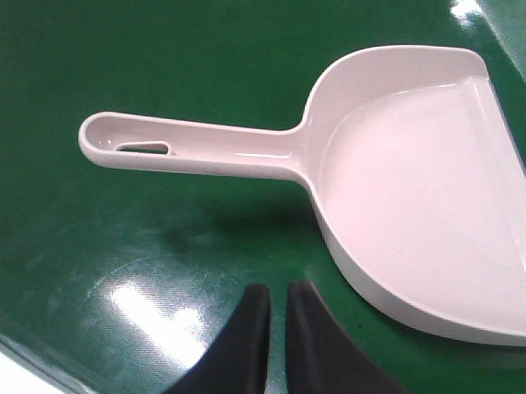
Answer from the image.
What is the vector from the point where the gripper's fingertips close together to the dustpan? Camera axes: x right, y down, z forward. Unit: cm.

(9.4, -6.6, 22.0)

What translation, in cm, carries the fingertip point onto the handle? Express it along the camera axes: x right, y down, z forward.

(-8.9, -6.3, 13.2)

